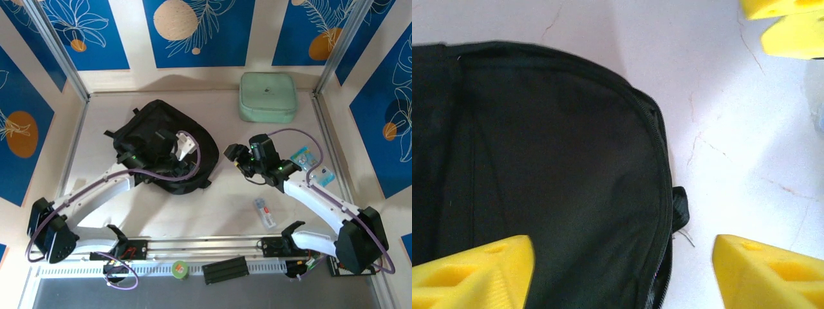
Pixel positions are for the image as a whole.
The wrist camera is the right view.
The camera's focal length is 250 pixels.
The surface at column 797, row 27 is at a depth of 16.3 cm.
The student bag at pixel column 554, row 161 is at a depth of 21.6 cm.
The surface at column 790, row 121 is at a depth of 29.3 cm.
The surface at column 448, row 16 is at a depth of 34.6 cm.
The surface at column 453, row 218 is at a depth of 20.5 cm.
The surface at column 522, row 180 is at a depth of 21.2 cm.
